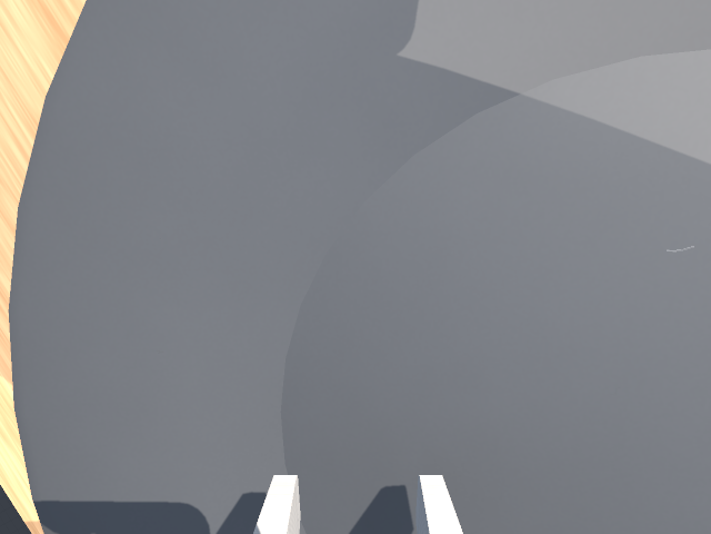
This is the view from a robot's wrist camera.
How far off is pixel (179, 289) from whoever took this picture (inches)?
3.6 in
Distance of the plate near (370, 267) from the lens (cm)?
8.8 cm
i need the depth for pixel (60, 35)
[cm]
10.2 cm
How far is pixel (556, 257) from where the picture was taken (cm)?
7.9 cm
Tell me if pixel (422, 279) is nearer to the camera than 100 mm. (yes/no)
yes
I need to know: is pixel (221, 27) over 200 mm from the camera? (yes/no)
no
